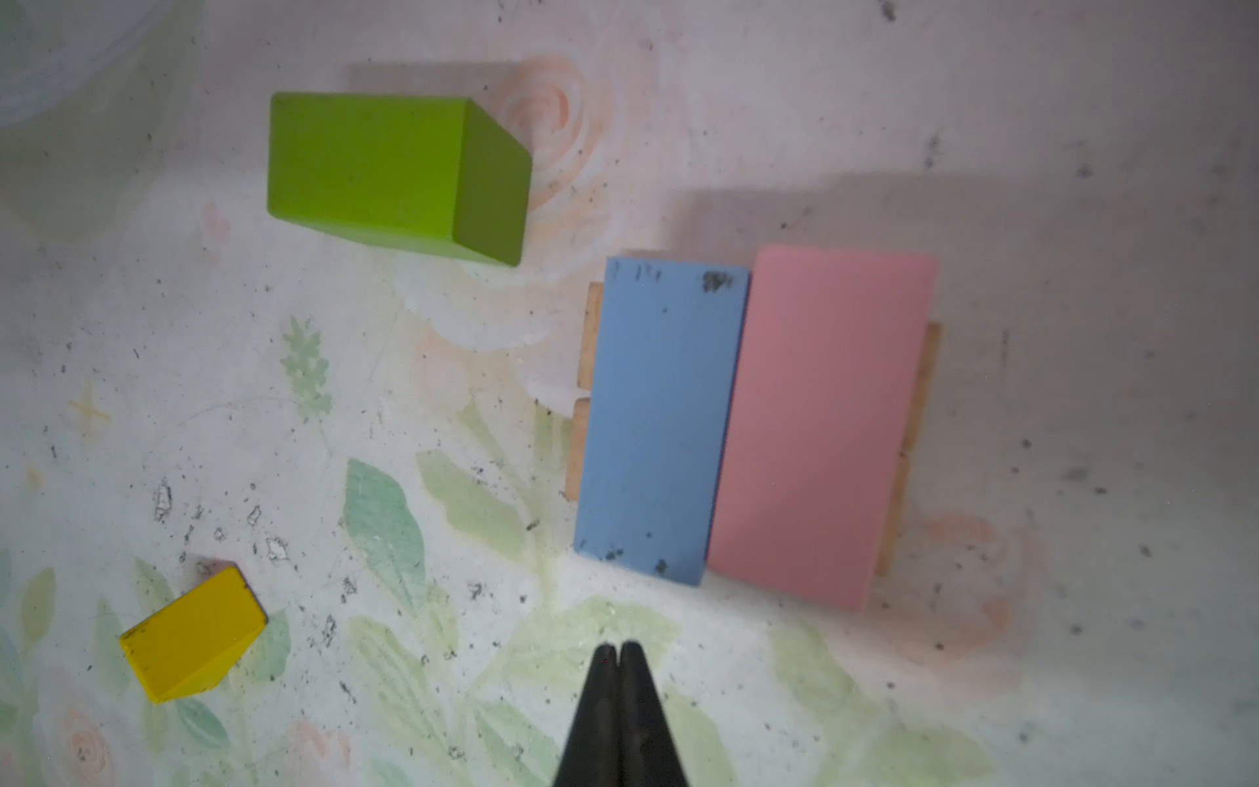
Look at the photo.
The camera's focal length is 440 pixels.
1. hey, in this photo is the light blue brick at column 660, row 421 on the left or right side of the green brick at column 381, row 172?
Right
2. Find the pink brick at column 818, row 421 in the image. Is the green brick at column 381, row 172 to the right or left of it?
Left
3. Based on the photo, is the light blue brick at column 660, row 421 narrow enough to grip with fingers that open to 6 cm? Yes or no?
Yes
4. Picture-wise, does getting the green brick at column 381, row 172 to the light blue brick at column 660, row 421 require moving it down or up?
Down
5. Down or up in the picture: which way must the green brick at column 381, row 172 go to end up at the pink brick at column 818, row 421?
Down
